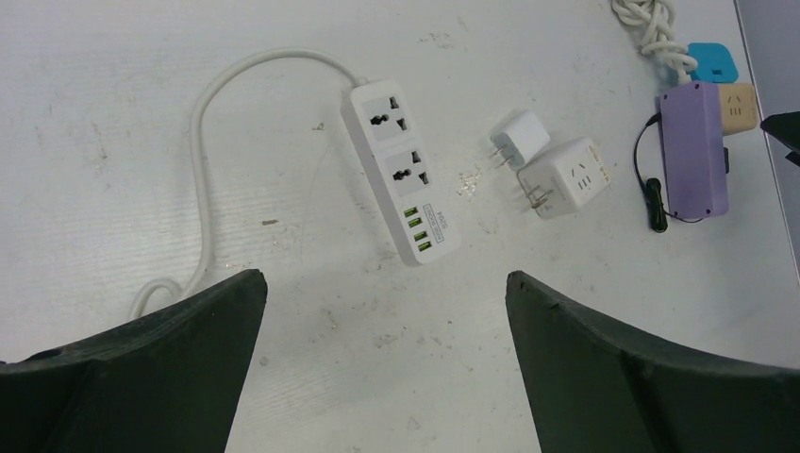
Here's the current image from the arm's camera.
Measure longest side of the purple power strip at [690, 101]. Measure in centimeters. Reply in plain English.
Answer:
15.7 centimetres end to end.
